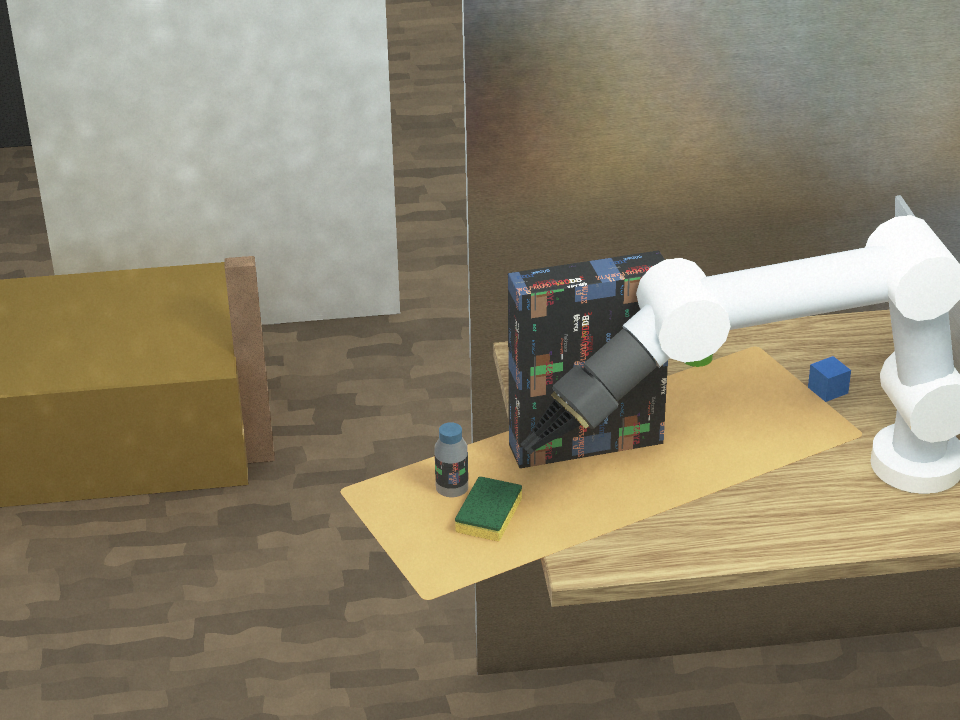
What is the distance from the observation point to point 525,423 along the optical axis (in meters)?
2.41

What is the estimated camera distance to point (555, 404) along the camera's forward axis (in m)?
2.32

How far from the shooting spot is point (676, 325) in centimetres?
224.2

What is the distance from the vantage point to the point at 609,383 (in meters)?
2.26

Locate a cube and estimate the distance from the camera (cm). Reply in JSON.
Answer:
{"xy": [829, 378], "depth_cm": 254.6}

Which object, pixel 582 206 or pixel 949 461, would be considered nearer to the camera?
pixel 949 461

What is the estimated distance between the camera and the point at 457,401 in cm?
410.5

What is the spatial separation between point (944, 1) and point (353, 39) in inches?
62.74

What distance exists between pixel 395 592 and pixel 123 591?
539mm

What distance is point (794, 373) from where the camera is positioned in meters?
2.63

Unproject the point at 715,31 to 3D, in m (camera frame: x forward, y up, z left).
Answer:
(2.702, 0.488, -0.350)

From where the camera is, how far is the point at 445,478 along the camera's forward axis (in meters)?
2.39

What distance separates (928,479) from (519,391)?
0.55 metres

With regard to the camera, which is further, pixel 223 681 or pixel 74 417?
pixel 74 417

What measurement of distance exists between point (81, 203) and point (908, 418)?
7.681 ft

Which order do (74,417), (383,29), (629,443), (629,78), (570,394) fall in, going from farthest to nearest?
1. (383,29)
2. (74,417)
3. (629,78)
4. (629,443)
5. (570,394)

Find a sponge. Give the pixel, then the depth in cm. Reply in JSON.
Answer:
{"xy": [488, 508], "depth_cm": 234.9}

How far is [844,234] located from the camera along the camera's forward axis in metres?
2.94

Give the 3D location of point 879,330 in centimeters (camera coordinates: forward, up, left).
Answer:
(271.4, 4.4, -59.6)
